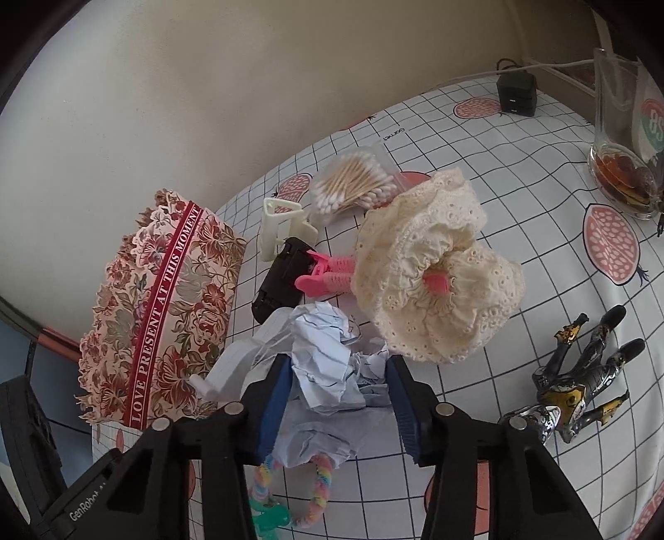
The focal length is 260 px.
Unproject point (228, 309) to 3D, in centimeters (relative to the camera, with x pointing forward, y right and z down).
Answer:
(23.0, -10.5, 2.0)

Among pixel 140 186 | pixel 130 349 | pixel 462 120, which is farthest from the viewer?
pixel 140 186

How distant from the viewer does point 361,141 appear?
27.3cm

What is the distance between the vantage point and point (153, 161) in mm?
309

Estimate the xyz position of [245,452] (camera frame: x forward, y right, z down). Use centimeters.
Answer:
(5.9, -2.6, 4.7)

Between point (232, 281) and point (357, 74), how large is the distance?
35.1cm

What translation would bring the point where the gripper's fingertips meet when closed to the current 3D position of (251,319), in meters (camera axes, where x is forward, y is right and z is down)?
(0.092, -0.079, -0.009)

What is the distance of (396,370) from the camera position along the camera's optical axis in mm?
97

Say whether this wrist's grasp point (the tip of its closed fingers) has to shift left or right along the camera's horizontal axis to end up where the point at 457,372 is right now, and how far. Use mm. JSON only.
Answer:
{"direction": "right", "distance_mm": 68}

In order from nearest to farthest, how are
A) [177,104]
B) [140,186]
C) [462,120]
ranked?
[462,120], [177,104], [140,186]

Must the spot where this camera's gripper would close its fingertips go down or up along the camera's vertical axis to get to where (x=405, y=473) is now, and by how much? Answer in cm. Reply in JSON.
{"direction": "down", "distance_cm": 7.0}

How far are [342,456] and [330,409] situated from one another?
0.03 meters

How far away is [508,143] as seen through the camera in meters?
0.17

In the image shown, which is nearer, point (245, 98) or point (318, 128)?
point (245, 98)

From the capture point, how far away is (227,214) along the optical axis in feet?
1.19

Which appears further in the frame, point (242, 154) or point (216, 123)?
point (242, 154)

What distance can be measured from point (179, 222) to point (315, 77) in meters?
0.31

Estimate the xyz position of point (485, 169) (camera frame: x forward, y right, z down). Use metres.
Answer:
(0.174, 0.129, -0.103)

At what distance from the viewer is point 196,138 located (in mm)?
320

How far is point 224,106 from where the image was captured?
11.87 inches

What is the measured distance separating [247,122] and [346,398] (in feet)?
1.41

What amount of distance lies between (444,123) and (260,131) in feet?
0.98

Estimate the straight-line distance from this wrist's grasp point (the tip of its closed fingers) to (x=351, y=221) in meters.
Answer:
0.13

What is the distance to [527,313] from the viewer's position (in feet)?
0.39

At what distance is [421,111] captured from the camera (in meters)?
0.25

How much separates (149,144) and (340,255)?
0.39 metres
